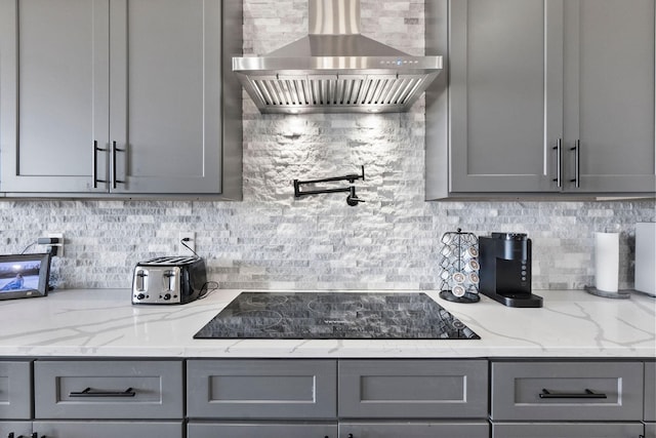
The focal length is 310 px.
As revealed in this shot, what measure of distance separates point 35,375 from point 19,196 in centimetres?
81

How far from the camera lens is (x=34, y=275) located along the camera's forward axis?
156cm

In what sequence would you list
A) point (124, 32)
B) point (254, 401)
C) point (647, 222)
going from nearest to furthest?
point (254, 401), point (124, 32), point (647, 222)

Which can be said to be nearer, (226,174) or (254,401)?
(254,401)

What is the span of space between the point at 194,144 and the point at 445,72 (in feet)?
3.68

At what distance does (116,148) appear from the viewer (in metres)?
1.33

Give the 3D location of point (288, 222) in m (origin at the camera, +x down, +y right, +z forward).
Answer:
(0.02, -0.22, 1.71)

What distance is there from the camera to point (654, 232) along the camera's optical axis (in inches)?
60.8

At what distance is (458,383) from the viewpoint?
100 centimetres

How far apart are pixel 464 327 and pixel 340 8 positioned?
1464mm

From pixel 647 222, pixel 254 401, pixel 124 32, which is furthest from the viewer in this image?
pixel 647 222

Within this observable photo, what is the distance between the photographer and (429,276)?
1.70 metres

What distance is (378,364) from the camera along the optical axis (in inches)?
39.2

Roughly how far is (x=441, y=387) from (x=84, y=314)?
1.39 metres

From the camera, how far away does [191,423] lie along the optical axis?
1.00 m

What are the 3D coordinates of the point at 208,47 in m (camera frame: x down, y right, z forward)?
(-0.74, -0.51, 1.35)

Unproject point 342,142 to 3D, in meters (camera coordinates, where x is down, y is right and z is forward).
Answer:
(-0.42, 0.08, 1.70)

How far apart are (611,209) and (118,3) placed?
102 inches

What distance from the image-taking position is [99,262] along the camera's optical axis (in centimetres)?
172

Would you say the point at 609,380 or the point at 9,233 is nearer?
the point at 609,380

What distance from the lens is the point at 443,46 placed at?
137 cm

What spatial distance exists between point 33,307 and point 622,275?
2924 millimetres

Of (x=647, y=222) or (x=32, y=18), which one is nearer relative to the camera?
(x=32, y=18)
